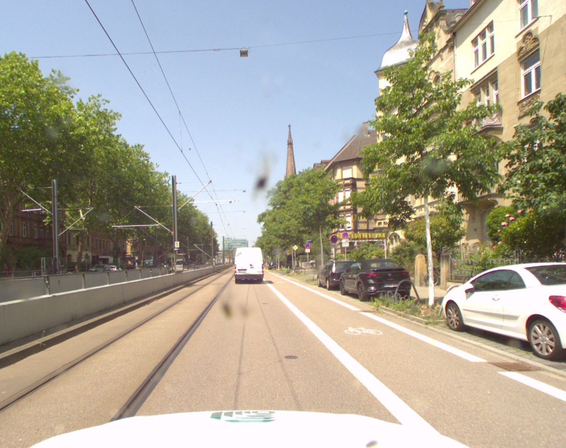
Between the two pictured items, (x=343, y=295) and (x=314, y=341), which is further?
(x=343, y=295)

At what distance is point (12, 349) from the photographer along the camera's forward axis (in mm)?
6068

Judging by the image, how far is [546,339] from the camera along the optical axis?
6.29m

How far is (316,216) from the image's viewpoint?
1092 inches

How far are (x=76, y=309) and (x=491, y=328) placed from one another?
9187 millimetres

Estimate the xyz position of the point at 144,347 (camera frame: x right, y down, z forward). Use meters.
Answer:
(-2.55, 2.22, 6.88)

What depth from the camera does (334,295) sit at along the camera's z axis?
1820cm

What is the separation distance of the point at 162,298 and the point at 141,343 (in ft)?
33.6

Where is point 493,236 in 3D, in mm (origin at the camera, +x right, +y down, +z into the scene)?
(8604, 589, 17768)

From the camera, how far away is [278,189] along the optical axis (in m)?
69.5

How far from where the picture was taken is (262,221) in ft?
235

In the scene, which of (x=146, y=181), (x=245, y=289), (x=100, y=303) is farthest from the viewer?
(x=146, y=181)

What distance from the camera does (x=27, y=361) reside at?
5.84m

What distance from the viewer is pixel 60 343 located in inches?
284

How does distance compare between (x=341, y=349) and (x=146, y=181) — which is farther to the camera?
(x=146, y=181)

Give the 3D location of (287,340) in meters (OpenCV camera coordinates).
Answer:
(0.06, 2.27, 7.77)

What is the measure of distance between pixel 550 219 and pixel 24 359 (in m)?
12.9

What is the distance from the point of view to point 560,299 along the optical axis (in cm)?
616

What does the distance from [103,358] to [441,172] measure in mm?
9822

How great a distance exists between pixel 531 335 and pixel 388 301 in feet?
20.2

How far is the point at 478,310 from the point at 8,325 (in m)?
8.71

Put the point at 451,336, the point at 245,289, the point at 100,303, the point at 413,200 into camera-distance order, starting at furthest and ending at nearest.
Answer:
1. the point at 245,289
2. the point at 413,200
3. the point at 100,303
4. the point at 451,336

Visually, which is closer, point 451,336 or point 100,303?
point 451,336
